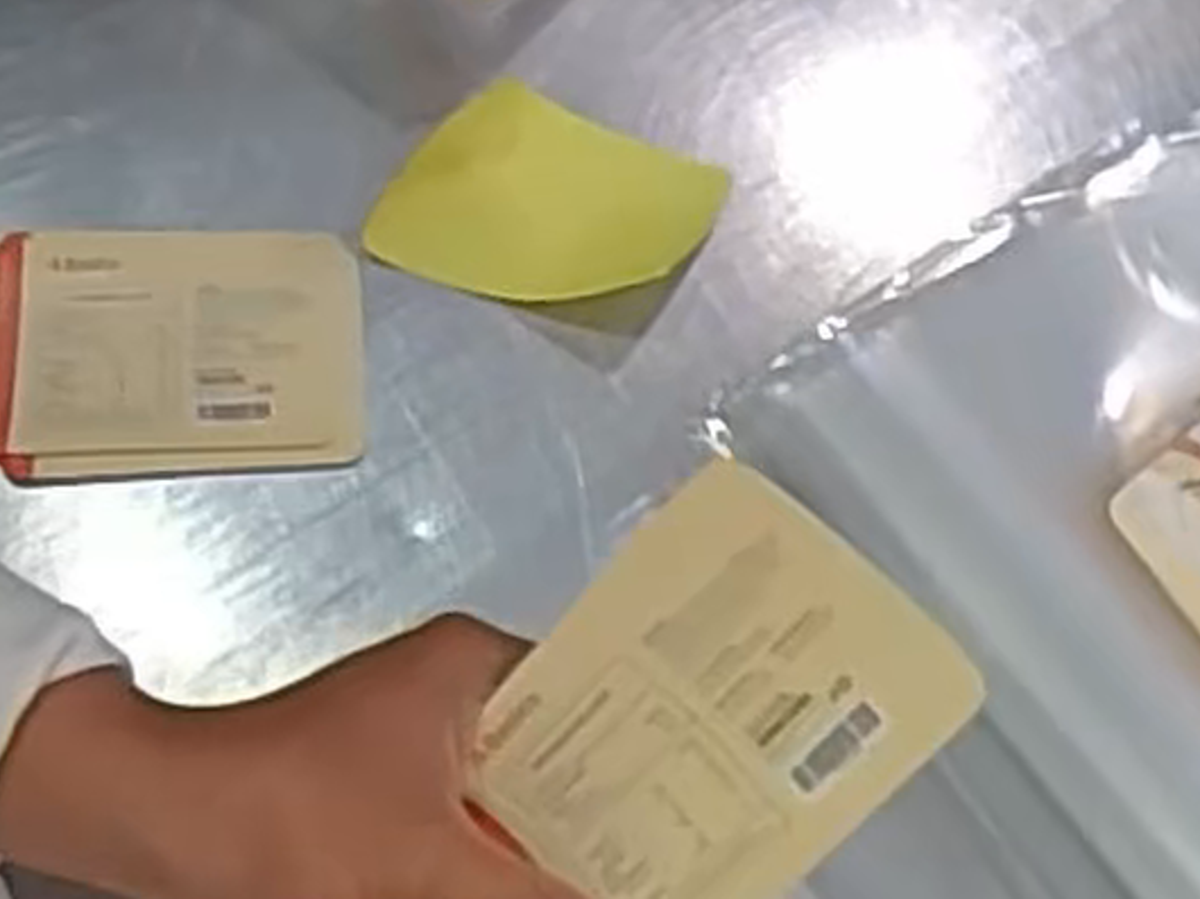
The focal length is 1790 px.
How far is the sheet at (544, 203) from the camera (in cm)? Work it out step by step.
Edge pixels: (410, 153), (677, 269)
Real span ~ 11.3 cm
Span in pixels = sqrt((677 - 410)**2 + (269 - 153)**2) = 291 px
Distance from the camera = focal length * real span / span in pixels = 1790 * 11.3 / 291 = 69.5 cm
